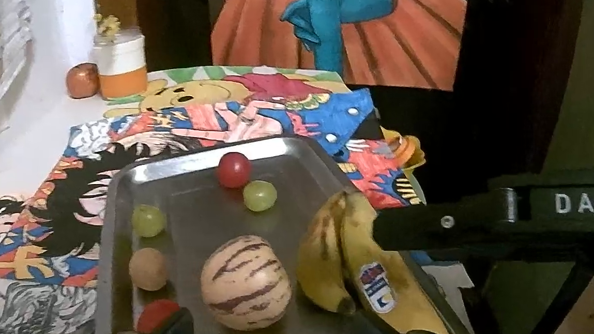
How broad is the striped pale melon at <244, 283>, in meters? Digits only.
0.05
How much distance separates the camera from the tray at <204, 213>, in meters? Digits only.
0.31
